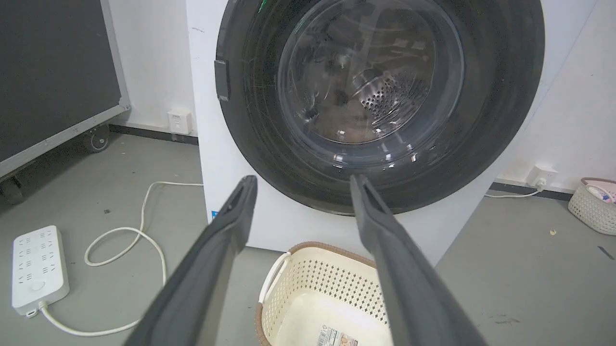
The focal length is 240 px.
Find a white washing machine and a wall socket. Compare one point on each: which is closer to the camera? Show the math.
White washing machine: pixel (386, 89), depth ≈ 43.9 cm
Wall socket: pixel (542, 172), depth ≈ 101.9 cm
Comparison: 43.9 < 101.9
Closer to the camera: white washing machine
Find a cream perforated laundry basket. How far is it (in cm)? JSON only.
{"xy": [321, 304], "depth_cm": 56.4}
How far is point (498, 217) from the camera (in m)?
0.933
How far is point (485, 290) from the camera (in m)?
0.647
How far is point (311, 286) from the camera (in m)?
0.578
